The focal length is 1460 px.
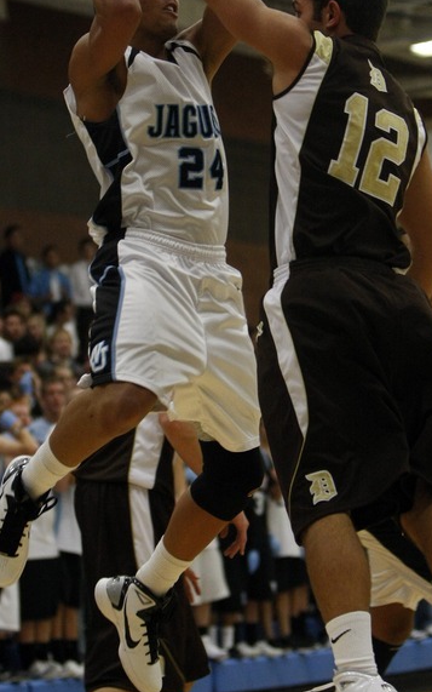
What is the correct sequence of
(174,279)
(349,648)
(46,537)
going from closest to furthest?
(349,648)
(174,279)
(46,537)

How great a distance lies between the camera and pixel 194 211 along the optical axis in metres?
4.78

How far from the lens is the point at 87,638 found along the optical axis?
5962 millimetres

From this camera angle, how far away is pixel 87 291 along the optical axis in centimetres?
1558

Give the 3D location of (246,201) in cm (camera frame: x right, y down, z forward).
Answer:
(42, -201, 2032)

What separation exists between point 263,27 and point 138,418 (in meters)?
1.22

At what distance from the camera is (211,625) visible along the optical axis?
38.2 ft

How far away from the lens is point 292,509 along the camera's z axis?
407 centimetres

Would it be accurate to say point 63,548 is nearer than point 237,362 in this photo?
No

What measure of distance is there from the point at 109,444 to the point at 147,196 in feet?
4.98

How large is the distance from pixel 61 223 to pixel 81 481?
480 inches

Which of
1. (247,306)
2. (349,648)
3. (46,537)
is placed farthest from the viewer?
(247,306)

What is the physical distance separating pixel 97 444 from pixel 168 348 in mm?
371

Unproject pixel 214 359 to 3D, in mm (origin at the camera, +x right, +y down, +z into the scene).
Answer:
(-4, 43, 4722)

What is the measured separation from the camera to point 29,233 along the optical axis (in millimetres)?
17524

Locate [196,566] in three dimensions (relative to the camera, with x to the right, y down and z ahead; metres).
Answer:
(-0.14, 1.58, 10.46)

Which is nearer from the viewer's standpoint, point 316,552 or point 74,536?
point 316,552

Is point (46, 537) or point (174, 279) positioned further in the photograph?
point (46, 537)

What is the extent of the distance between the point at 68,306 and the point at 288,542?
13.0 feet

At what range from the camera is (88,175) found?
18.4 metres

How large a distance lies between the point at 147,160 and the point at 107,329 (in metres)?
0.62

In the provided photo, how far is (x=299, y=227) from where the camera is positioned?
423cm

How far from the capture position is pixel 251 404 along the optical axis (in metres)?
4.81
